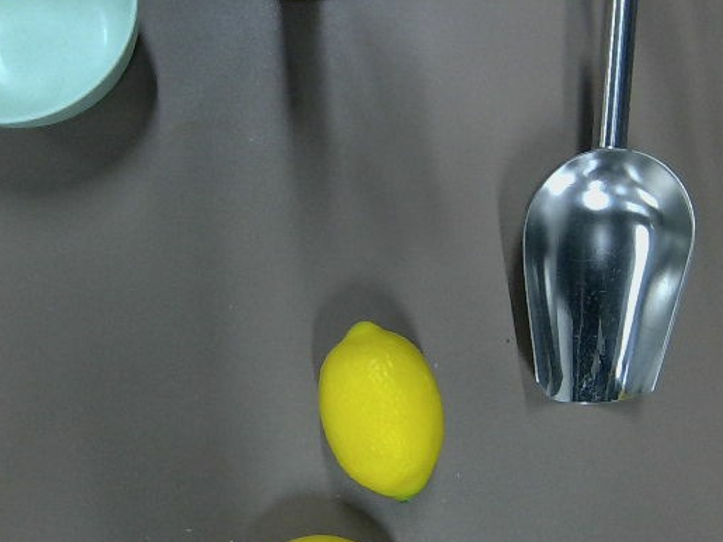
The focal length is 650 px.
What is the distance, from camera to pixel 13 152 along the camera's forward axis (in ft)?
1.238

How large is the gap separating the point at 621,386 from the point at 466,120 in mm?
182

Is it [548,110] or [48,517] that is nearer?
[48,517]

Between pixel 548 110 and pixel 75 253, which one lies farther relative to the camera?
pixel 548 110

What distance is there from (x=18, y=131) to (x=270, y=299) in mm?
180

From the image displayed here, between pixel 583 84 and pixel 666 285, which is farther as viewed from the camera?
pixel 583 84

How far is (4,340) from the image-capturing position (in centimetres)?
36.8

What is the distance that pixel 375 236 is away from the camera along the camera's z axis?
39.1 cm

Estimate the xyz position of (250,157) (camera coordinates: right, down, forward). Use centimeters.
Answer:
(-6.7, -6.8, 38.9)

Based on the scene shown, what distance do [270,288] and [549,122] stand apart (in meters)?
0.202

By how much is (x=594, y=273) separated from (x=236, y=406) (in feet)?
0.717

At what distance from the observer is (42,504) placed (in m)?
0.363

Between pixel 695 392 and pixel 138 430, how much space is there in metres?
0.330

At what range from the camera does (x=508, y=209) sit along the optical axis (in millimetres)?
399

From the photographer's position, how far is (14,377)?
36.7 cm

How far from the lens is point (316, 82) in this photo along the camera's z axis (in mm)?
396

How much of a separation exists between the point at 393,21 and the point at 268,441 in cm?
26.7

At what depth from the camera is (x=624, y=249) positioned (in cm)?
37.0

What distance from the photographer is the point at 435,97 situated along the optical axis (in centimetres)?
40.1

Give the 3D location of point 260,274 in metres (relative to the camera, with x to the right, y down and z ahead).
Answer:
(-0.060, 0.002, 0.383)

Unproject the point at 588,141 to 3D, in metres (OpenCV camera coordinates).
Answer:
(0.143, -0.082, 0.407)
